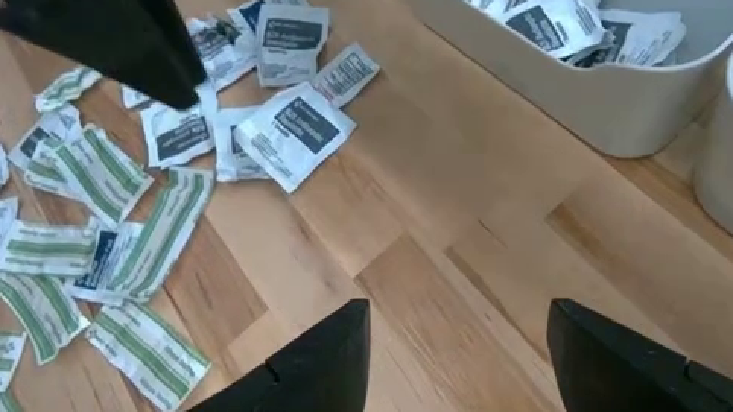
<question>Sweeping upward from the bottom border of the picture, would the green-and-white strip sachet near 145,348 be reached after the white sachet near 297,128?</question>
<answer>No</answer>
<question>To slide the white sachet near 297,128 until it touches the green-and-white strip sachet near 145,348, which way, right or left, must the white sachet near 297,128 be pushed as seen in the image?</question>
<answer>Left</answer>
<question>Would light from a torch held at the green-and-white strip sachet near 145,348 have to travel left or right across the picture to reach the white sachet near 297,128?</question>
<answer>Right</answer>
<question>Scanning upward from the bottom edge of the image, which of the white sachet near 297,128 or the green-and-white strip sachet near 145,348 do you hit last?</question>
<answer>The white sachet</answer>
